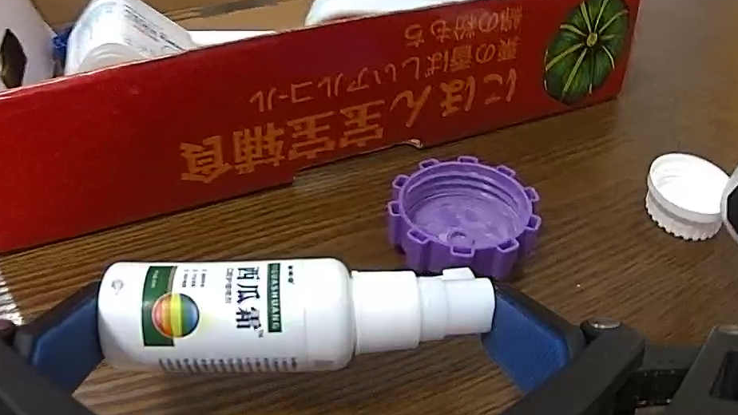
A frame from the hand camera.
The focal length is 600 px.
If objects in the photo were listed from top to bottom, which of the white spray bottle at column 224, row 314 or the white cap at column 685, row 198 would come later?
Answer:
the white spray bottle
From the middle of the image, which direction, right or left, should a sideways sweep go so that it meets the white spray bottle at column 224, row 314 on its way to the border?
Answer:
left
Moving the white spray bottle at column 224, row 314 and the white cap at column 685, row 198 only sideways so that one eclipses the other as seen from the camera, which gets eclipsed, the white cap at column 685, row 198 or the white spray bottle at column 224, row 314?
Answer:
the white cap
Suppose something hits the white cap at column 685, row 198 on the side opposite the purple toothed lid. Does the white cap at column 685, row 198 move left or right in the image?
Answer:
left
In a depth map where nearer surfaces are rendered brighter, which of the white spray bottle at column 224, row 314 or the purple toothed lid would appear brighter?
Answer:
the white spray bottle
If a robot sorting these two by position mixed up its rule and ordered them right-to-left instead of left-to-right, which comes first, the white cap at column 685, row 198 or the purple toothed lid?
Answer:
the white cap
